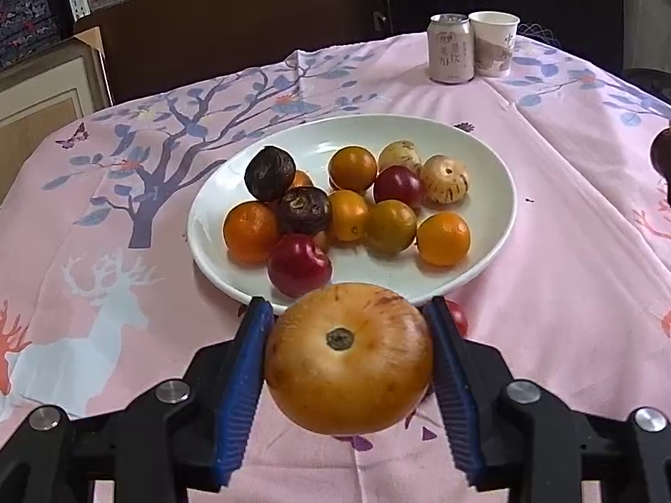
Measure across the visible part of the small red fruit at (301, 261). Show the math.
Physical span ≈ 3.9 cm
Endpoints: (269, 275), (324, 252)
Span in pixels = sqrt((324 - 269)^2 + (275 - 252)^2) = 60 px
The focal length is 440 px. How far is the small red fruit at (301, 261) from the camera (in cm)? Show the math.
Depth = focal length * physical span / span in pixels = 440 * 3.9 / 60 = 28.6 cm
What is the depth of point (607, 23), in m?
1.340
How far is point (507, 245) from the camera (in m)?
0.314
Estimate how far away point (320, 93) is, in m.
0.593
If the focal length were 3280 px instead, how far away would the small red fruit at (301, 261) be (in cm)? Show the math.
Depth = focal length * physical span / span in pixels = 3280 * 3.9 / 60 = 213.2 cm
